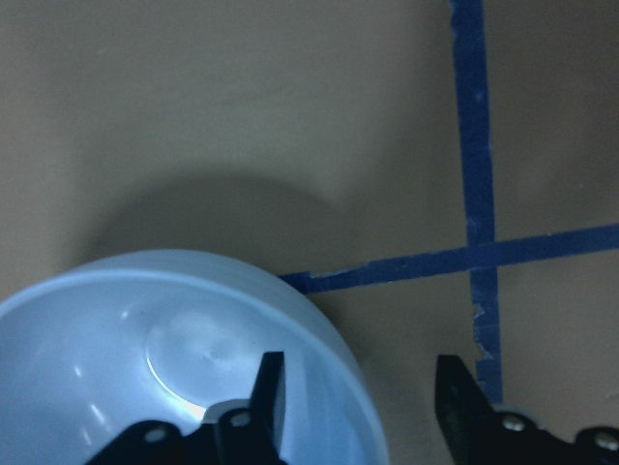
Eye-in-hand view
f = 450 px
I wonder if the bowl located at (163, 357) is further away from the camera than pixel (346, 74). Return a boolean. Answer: true
